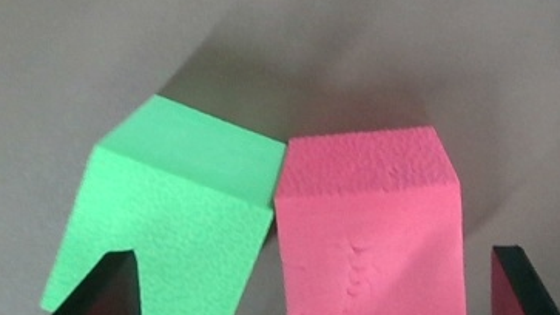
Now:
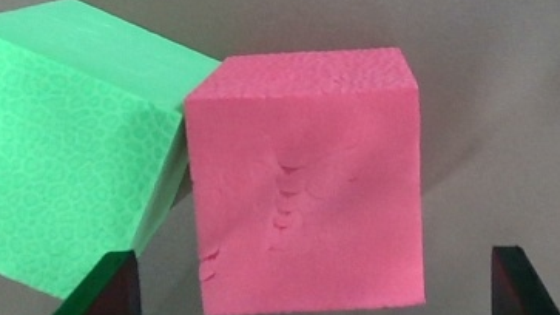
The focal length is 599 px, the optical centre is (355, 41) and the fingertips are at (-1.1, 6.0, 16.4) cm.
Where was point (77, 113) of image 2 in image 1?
[191, 214]
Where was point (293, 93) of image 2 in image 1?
[361, 190]
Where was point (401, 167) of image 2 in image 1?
[448, 245]
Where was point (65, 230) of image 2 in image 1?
[181, 305]
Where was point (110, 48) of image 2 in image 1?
[203, 149]
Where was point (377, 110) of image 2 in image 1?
[428, 202]
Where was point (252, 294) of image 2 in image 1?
out of view
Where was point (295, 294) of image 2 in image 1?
out of view
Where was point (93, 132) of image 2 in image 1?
[203, 228]
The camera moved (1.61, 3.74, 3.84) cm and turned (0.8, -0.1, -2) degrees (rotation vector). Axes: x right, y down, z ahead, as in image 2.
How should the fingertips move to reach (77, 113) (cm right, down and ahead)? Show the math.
In image 1: (191, 214)
Lens distortion: small
Without the rotation = (191, 214) rotated by (-0.8, 0.1, 2) degrees = (185, 217)
Parallax in x = 185 - 77 = 108 px
Pixels from centre = 185 - 355 = -170 px
Depth = (focal length * move right - pixels from centre * move ahead) / parallax = (599 * 1.61 - (-170) * 3.84) / 108 = (964.39 - (-652.8)) / 108 = 1617.19 / 108 = 15.0 cm
Right of the camera = (x - centre x) * depth / focal length = (77 - 355) * 15.0 / 599 = -7.0 cm
Down from the camera = (y - centre y) * depth / focal length = (113 - 41) * 15.0 / 599 = 1.8 cm
Offset = (right, down, depth) - fingertips = (-7.0, 1.8, 15.0) - (-1.1, 6.0, 16.4) = (-5.9, -4.2, -1.4) cm
Would closing now pinch that exact spot? no
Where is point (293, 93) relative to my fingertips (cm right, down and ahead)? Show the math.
In image 1: (361, 190)
Lens distortion: small
Without the rotation = (361, 190) rotated by (-0.8, 0.1, 2) degrees = (357, 199)
Parallax in y = 199 - 93 = 106 px
Pixels from centre = 199 - 41 = 158 px
Depth = (focal length * move down - pixels from centre * move ahead) / parallax = (599 * 3.74 - 158 * 3.84) / 106 = (2240.26 - 606.72) / 106 = 1633.54 / 106 = 15.4 cm
Right of the camera = (x - centre x) * depth / focal length = (293 - 355) * 15.4 / 599 = -1.6 cm
Down from the camera = (y - centre y) * depth / focal length = (93 - 41) * 15.4 / 599 = 1.3 cm
Offset = (right, down, depth) - fingertips = (-1.6, 1.3, 15.4) - (-1.1, 6.0, 16.4) = (-0.5, -4.7, -1.0) cm
Would closing now pinch that exact spot? no
